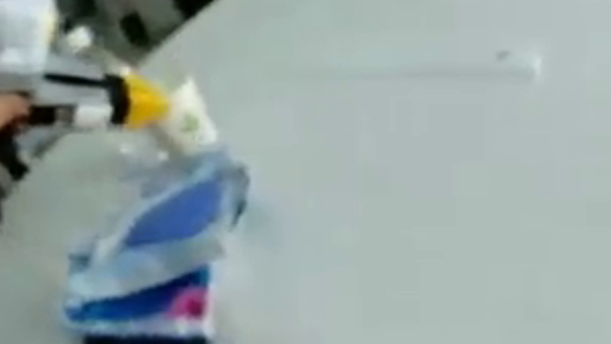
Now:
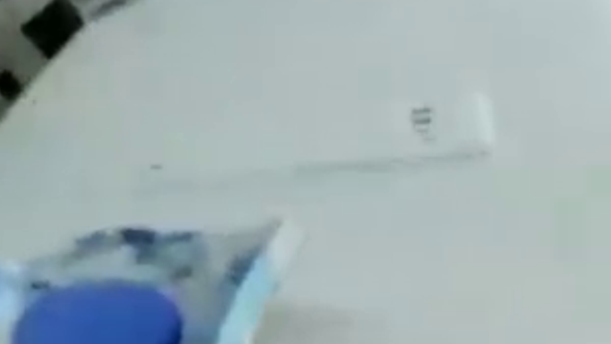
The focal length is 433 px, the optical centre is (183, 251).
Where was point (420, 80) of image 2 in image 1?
[500, 37]
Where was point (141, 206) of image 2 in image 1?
[318, 81]
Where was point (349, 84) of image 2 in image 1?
[457, 34]
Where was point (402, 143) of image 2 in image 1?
[484, 64]
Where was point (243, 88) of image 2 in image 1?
[388, 28]
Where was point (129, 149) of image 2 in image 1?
[304, 53]
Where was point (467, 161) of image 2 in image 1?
[519, 75]
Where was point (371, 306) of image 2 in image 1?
[461, 125]
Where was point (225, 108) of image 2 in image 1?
[375, 37]
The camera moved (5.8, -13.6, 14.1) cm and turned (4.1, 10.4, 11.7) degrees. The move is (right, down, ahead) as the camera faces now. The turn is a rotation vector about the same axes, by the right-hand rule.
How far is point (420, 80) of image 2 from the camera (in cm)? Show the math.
Match in image 1: (500, 37)
Lens distortion: too large to triangulate
Estimated depth ≈ 23.3 cm
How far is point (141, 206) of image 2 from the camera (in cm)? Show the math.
Match in image 1: (318, 81)
Lens distortion: too large to triangulate
Estimated depth ≈ 30.8 cm
